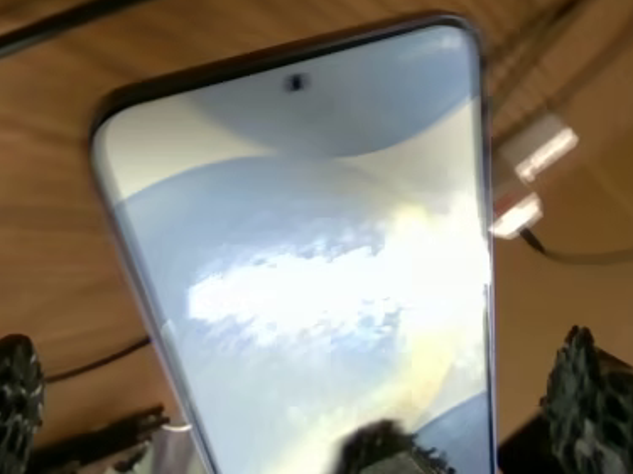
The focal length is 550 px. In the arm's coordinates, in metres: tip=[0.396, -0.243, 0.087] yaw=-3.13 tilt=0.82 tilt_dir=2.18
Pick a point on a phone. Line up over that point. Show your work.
Phone: at (291, 159)
Spot straight below the gripper: (246, 269)
Gap right in the image ≈ 0.016 m
Gap up in the image ≈ 0.014 m
Image right, in the arm's axes = (cos(yaw), sin(yaw)) = (cos(-3.13), sin(-3.13)) = (-1.000, -0.012)
Image up, in the arm's axes = (-sin(yaw), cos(yaw)) = (0.012, -1.000)
Move = gap right × image right + gap up × image up = 0.016 × (-1.000, -0.012) + 0.014 × (0.012, -1.000) = (-0.016, -0.014) m
New position = tip + move = (0.396, -0.243) + (-0.016, -0.014) = (0.380, -0.257) m
Length of the move = √((-0.016)² + (-0.014)²) = 0.021 m
Lined up already (within 0.02 m)? 0.021 ≥ 0.02, so no
